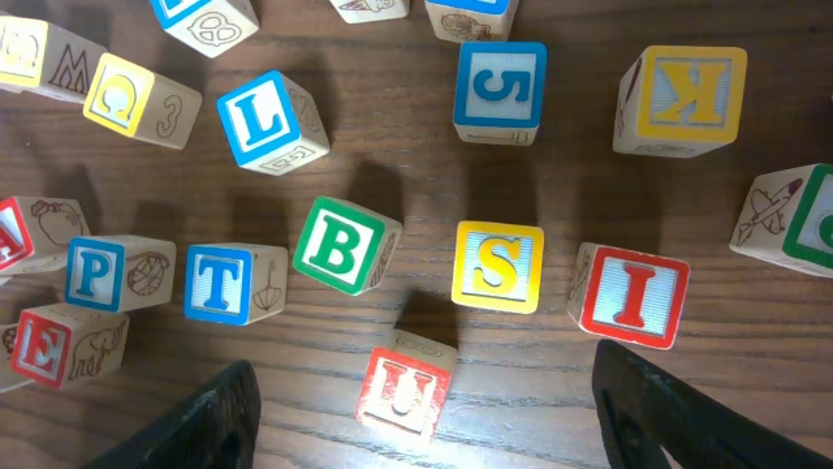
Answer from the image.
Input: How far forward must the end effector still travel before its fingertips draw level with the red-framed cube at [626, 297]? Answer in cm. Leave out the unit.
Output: 4.6
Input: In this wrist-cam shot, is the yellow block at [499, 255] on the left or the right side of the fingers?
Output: right
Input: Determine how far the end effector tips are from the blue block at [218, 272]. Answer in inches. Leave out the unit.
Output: 4.3
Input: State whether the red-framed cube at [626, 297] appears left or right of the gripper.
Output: right
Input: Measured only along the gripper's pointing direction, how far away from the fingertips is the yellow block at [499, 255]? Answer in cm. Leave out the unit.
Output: 5.9
